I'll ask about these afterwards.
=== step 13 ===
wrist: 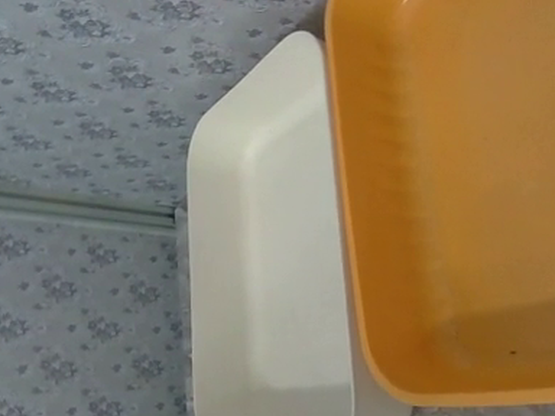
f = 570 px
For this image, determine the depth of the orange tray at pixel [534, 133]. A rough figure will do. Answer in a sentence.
The z-distance from the camera to the orange tray at pixel [534, 133] is 0.38 meters.
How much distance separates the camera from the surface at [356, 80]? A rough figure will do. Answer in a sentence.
Relative to the camera, the surface at [356, 80] sits at a depth of 0.46 meters.
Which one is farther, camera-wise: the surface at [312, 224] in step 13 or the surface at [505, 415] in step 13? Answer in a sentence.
As for the surface at [312, 224] in step 13 and the surface at [505, 415] in step 13, the farther away is the surface at [312, 224] in step 13.
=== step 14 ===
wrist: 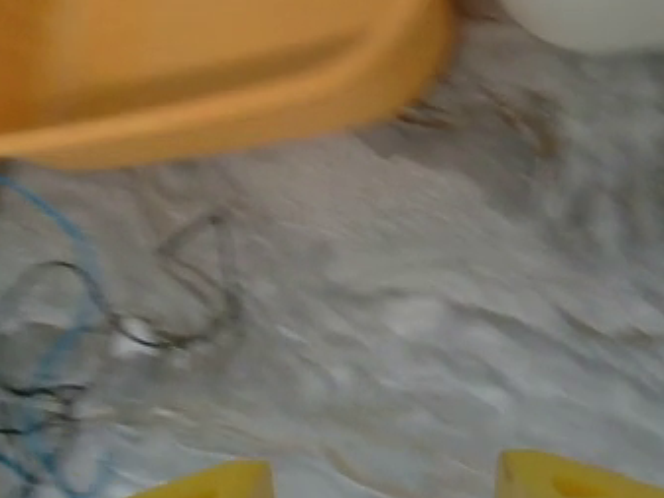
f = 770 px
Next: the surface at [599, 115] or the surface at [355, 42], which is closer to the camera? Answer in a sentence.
Measured from the camera, the closer of the surface at [599, 115] and the surface at [355, 42] is the surface at [599, 115].
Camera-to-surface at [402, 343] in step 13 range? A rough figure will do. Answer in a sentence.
Along the camera's viewing axis, the surface at [402, 343] in step 13 is 0.40 meters out.
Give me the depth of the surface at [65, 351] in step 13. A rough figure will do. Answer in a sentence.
The surface at [65, 351] in step 13 sits 0.77 meters from the camera.
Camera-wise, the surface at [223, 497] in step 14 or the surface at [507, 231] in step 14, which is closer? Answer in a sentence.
Weighing the surface at [223, 497] in step 14 against the surface at [507, 231] in step 14 for camera distance, the nearer is the surface at [223, 497] in step 14.
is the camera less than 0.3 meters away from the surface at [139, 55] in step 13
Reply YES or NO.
NO
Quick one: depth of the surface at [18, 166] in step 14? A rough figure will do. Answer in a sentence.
The surface at [18, 166] in step 14 is at a depth of 0.41 meters.
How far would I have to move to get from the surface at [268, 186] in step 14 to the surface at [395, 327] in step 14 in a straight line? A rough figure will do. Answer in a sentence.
From the surface at [268, 186] in step 14 to the surface at [395, 327] in step 14 it is 0.09 meters.
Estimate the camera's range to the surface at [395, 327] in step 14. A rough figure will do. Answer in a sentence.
Along the camera's viewing axis, the surface at [395, 327] in step 14 is 0.30 meters out.
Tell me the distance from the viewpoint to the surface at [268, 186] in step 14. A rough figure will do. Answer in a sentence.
The distance between the lens and the surface at [268, 186] in step 14 is 0.34 meters.
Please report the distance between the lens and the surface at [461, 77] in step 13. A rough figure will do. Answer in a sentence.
The camera sees the surface at [461, 77] in step 13 at a depth of 0.44 meters.
